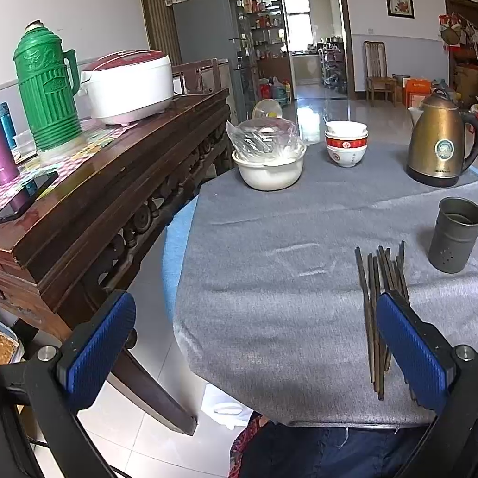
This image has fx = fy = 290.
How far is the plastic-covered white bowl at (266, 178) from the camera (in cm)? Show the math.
True size ≈ 14.9 cm
Edge pixels: (239, 171), (302, 168)
Size in the image = sqrt((302 - 239)^2 + (171 - 168)^2) = 63 px
Depth = focal length * true size / size in the image = 290 * 14.9 / 63 = 68.6 cm
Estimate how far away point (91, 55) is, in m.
1.471
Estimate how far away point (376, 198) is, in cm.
59.5
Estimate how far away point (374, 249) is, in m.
0.458
